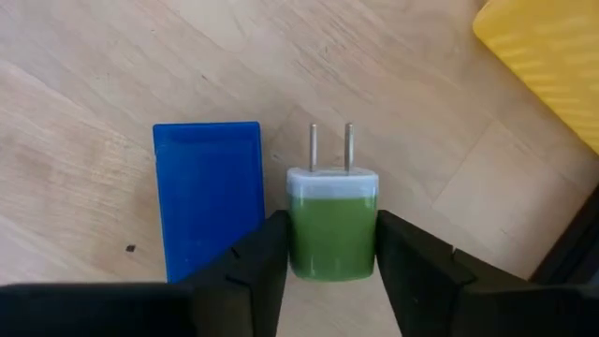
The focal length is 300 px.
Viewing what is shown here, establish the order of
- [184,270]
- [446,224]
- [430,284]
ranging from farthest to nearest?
[446,224]
[184,270]
[430,284]

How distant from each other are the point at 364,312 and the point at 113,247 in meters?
0.109

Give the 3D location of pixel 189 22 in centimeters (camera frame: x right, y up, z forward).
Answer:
(-4.3, 5.6, 11.5)

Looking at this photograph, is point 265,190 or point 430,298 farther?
point 265,190

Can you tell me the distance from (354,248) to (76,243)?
0.350ft

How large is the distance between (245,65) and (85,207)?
0.083 m

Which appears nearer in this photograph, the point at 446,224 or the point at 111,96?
the point at 111,96

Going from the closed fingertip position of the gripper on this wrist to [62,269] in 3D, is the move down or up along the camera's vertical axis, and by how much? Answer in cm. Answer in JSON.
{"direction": "down", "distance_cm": 2.0}

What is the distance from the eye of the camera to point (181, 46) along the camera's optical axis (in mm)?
115

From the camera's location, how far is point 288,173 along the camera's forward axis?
4.04 inches

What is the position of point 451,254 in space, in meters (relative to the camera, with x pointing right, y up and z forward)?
(0.034, -0.019, 0.069)

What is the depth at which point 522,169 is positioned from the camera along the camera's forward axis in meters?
0.138

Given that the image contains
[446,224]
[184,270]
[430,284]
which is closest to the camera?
[430,284]

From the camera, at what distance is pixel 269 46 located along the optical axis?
0.119 m

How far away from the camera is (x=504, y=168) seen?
0.451 ft

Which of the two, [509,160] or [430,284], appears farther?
[509,160]

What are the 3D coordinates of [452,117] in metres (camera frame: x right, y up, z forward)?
(0.066, 0.023, 0.132)

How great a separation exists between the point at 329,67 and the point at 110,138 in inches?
3.53

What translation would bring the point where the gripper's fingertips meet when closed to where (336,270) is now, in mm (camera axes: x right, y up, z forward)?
(1, -14, -12)

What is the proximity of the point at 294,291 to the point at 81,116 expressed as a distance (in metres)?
0.109

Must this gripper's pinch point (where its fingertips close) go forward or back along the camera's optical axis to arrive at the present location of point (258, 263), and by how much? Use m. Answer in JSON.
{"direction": "back", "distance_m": 0.042}

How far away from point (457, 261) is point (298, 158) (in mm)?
73

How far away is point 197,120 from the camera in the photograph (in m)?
0.119

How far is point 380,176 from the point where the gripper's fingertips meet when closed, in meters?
0.035

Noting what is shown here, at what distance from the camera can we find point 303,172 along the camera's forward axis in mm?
103

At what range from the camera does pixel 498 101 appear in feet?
0.438

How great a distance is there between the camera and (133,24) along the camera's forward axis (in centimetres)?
11.2
